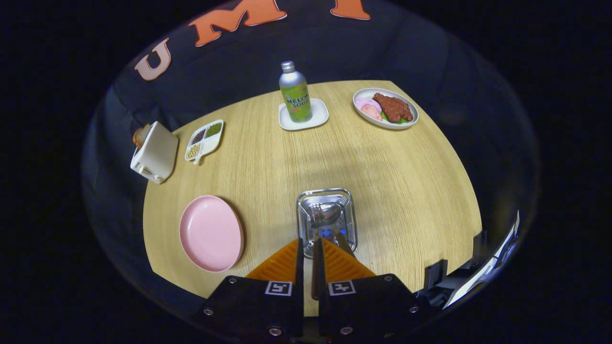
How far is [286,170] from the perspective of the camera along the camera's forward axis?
345mm

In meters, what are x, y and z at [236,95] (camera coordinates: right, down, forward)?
(-0.340, -0.442, 0.575)

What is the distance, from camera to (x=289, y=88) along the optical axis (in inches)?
11.13

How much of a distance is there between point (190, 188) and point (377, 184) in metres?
0.496

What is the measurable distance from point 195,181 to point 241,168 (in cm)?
16.9

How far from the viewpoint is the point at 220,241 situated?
284 mm

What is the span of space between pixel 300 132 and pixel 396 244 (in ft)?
1.215

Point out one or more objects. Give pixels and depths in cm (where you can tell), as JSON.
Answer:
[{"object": "wooden table", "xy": [392, 172], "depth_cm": 30.4}, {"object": "wire cutlery holder", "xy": [326, 221]}]

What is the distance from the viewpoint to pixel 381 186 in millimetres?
294

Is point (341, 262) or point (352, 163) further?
point (352, 163)

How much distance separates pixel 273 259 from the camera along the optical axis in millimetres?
101

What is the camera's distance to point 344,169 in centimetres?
32.4

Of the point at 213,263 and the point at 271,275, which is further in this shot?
the point at 213,263

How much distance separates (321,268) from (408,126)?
0.410 m

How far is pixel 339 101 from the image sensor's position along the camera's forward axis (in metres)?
0.431

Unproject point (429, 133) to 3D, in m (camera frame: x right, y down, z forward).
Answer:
(0.339, -0.146, 0.331)

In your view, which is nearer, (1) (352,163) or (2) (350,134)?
(1) (352,163)

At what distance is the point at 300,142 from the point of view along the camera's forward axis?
374mm
